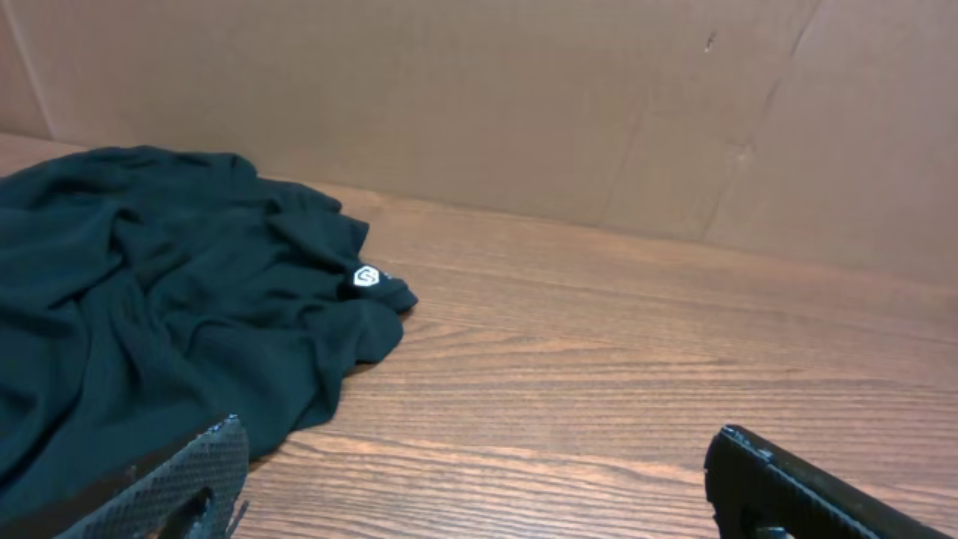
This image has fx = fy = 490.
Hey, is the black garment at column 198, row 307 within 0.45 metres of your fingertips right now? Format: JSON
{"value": true}
